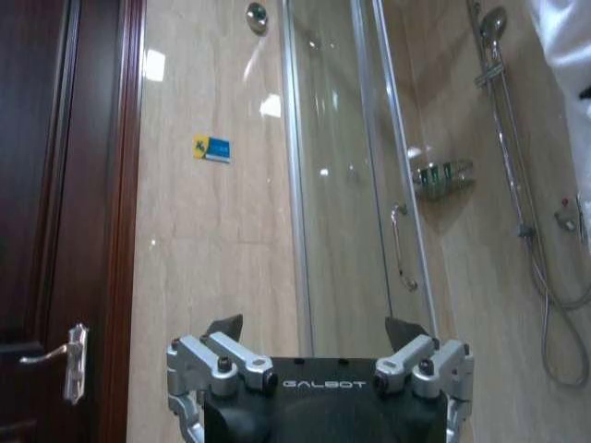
depth of point <508, 249>
124.6 centimeters

depth of point <92, 67>
96.4 centimeters

depth of point <1, 106>
82.9 centimeters

depth of point <341, 48>
101.6 centimeters

depth of point <560, 153>
111.8 centimeters

